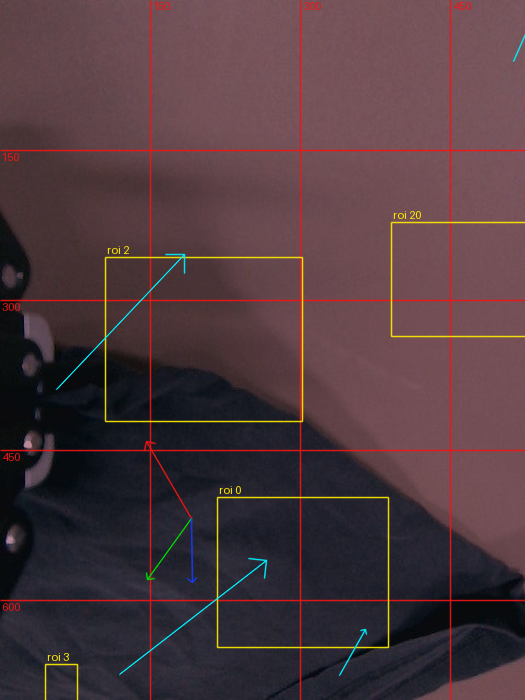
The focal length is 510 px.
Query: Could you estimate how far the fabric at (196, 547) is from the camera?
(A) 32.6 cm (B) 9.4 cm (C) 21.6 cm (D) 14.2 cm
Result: (C) 21.6 cm
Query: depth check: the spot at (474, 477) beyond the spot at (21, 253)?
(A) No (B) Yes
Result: (B) Yes
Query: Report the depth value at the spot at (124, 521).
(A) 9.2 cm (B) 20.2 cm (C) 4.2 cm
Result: (B) 20.2 cm
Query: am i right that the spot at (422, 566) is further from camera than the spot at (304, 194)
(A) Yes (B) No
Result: (A) Yes
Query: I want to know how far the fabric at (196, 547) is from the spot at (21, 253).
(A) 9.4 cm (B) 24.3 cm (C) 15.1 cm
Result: (C) 15.1 cm
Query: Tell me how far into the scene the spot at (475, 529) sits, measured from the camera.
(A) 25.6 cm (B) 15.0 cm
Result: (A) 25.6 cm
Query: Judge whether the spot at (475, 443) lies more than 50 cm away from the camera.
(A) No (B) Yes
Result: (A) No
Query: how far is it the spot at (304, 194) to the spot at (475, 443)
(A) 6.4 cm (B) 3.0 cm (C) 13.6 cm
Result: (C) 13.6 cm
